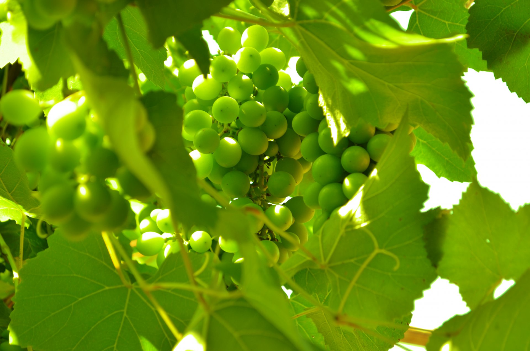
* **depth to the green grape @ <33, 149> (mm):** 239
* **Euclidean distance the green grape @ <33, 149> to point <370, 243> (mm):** 160
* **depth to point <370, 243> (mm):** 320
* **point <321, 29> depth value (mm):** 327
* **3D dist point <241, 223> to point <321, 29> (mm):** 126
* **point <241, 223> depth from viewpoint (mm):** 243
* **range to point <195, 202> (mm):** 245
